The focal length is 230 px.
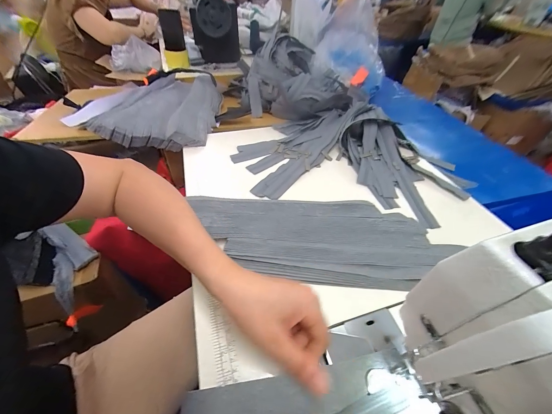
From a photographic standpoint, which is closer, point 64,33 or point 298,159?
point 298,159

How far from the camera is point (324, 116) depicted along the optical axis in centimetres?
64.5

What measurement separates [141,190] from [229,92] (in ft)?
1.998

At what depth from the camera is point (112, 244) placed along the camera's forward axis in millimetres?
577

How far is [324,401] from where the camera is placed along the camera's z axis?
21.8 centimetres

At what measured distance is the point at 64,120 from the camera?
569 millimetres

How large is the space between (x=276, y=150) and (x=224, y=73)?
545mm

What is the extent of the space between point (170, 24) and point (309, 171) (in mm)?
778

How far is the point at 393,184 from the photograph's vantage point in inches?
18.56

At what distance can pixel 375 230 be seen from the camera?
36.7 centimetres

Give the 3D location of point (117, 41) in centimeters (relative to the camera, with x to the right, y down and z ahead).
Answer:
(-59.5, -62.4, 88.2)

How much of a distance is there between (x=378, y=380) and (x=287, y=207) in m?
0.246

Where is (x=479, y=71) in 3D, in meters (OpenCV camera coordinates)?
(1.489, -0.989, 1.717)

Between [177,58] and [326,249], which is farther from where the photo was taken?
[177,58]

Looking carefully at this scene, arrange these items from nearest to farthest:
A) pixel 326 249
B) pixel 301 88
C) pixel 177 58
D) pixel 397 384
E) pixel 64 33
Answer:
pixel 397 384 < pixel 326 249 < pixel 301 88 < pixel 177 58 < pixel 64 33

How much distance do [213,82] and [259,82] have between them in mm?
158

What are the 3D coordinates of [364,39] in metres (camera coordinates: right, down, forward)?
(0.316, -0.602, 0.841)

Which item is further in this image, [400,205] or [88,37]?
[88,37]

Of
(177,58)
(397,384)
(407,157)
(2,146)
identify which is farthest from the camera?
(177,58)

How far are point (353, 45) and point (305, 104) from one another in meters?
0.438

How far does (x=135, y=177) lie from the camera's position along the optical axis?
29.4 centimetres

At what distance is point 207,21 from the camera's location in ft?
2.535

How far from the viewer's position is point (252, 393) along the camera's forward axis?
224 millimetres
